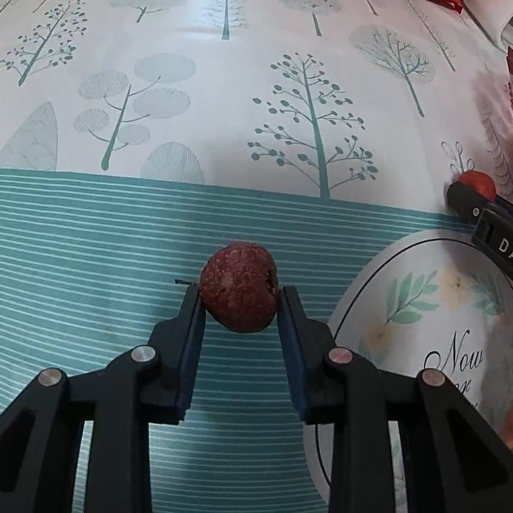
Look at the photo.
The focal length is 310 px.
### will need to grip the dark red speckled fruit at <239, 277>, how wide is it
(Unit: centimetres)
2.7 centimeters

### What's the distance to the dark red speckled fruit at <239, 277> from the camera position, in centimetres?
10.1 centimeters

